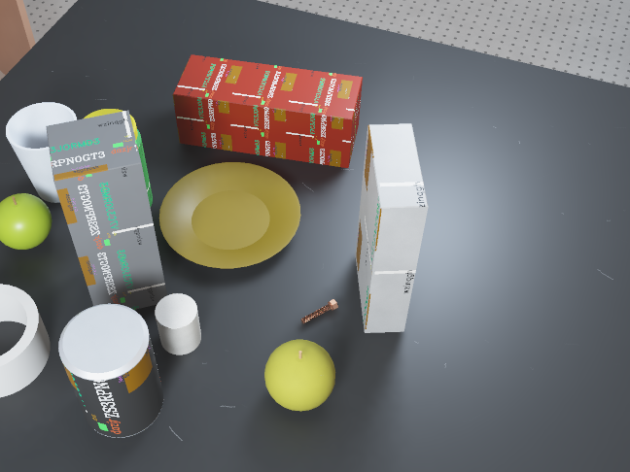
### Which of the box near [107, 209] and the plate near [229, 215] is at the greater distance from the camera?
[A] the box
[B] the plate
B

### Give the depth of the bolt near [321, 311] relative to the camera.
[A] 81.4 centimetres
[B] 292.7 centimetres
[C] 154.4 centimetres
[D] 555.1 centimetres
A

### Point [190, 76] or point [87, 265], farther from camera?
[A] point [190, 76]
[B] point [87, 265]
A

### Compute the depth of point [23, 153] in camera coordinates.
[A] 138.1 centimetres
[B] 83.6 centimetres
[C] 50.6 centimetres
B

### What's the z-distance of point [138, 228] from the camera?
[A] 36.0 centimetres
[B] 17.8 centimetres
[C] 8.8 centimetres
[D] 72.9 centimetres
D

### Determine the distance from the box near [107, 209] to point [87, 265].
[A] 4.2 centimetres
[B] 2.4 centimetres
[C] 7.5 centimetres
C

### Tell me if point [410, 133] is beyond 100 centimetres from the camera.
[A] Yes
[B] No
B

